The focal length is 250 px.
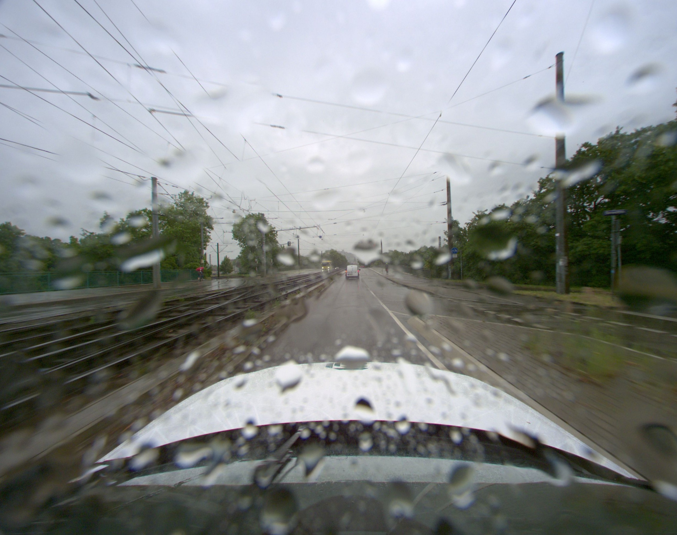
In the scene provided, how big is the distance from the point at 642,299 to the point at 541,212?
42.6 feet

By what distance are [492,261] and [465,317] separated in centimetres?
1612

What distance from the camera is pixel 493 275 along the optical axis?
75.0 ft

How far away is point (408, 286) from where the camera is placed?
1952 centimetres

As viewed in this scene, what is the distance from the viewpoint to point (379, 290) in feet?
54.7

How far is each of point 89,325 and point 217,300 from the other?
5.87 m

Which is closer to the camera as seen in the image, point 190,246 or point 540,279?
point 540,279

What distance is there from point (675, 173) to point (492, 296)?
10.7 metres

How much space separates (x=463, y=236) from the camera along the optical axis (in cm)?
2880

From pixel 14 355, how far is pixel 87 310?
18.8 ft

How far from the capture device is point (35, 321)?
7.25m

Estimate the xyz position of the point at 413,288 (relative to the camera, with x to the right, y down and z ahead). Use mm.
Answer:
(4975, 1560, 17883)

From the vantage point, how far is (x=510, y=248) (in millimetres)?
20236

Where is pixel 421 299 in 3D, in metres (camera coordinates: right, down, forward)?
(3.63, 1.52, 11.66)

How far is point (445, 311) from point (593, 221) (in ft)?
46.7

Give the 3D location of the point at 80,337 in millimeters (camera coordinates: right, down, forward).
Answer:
(-5526, 1482, 5315)

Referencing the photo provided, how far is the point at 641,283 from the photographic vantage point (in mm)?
14889

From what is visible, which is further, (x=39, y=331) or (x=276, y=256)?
(x=276, y=256)

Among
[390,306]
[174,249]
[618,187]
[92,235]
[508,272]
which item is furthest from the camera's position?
[174,249]

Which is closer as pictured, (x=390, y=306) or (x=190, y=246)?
(x=390, y=306)

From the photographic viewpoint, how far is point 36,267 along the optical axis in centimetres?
5156

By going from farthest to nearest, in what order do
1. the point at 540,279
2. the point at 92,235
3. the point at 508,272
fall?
1. the point at 92,235
2. the point at 508,272
3. the point at 540,279

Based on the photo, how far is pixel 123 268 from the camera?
78.2ft
